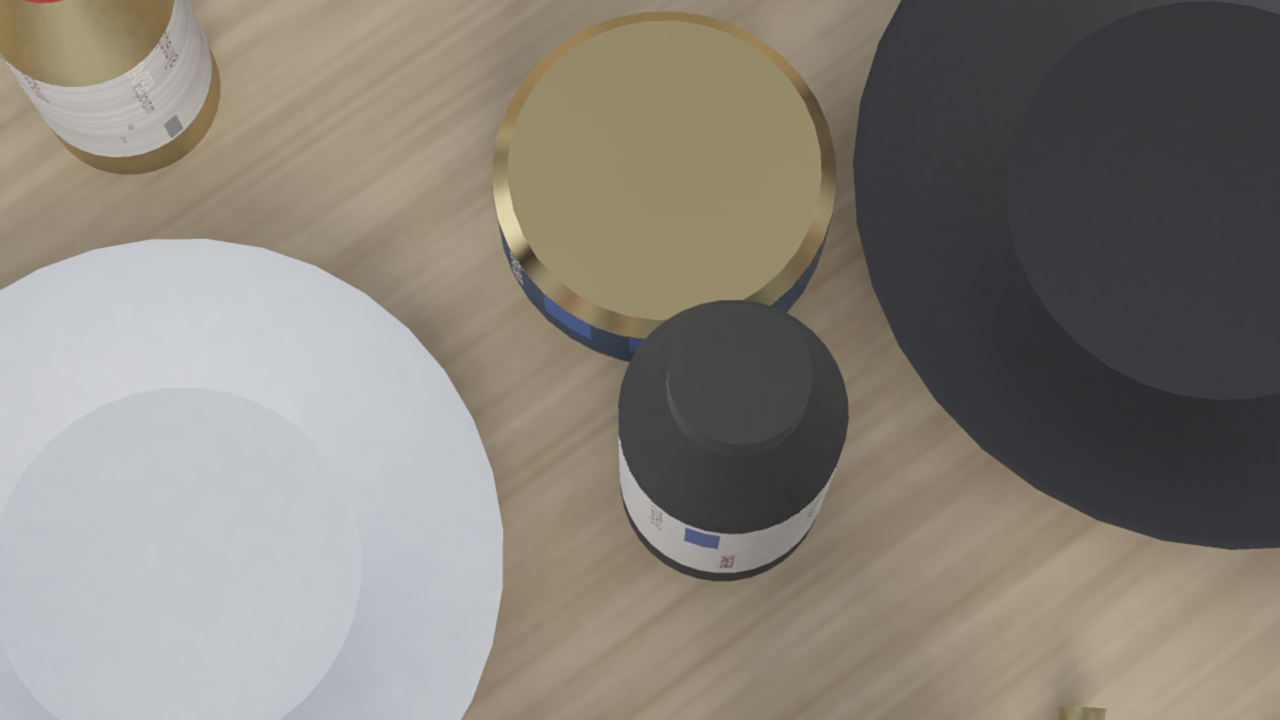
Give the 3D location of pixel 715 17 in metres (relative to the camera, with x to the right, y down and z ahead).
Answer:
(0.020, -0.090, 0.667)

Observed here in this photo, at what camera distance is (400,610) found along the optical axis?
24.43 inches

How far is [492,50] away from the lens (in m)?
0.665

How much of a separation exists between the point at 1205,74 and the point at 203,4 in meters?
0.263

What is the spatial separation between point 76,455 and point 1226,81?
310mm

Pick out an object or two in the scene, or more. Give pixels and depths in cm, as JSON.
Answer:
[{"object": "bottle", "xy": [729, 438], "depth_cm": 51.9}]

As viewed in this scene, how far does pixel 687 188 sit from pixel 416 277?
0.257 ft

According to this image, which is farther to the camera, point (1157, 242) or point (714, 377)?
point (1157, 242)

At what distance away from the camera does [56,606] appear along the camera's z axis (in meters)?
0.626

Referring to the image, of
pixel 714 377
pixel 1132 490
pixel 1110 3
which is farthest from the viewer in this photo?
pixel 1110 3

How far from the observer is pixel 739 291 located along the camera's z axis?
0.613 m

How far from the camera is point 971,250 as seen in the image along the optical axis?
25.30 inches

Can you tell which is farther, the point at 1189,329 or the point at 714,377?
the point at 1189,329

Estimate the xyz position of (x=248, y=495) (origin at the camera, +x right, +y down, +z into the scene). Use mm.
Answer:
(-98, 34, 633)

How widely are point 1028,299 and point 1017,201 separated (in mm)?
26

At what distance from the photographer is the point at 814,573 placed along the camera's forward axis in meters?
0.633

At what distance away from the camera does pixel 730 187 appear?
619 millimetres

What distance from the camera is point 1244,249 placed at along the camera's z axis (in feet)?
2.127
